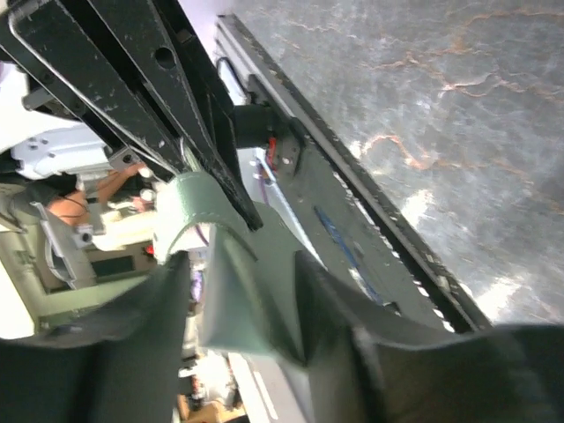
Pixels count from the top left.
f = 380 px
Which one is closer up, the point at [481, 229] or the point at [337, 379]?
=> The point at [337, 379]
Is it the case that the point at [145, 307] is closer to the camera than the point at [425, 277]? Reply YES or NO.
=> YES
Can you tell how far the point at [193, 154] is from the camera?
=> 16.1 cm
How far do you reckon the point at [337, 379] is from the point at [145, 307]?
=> 4.6 cm
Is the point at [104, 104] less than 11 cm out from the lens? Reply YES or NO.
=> NO
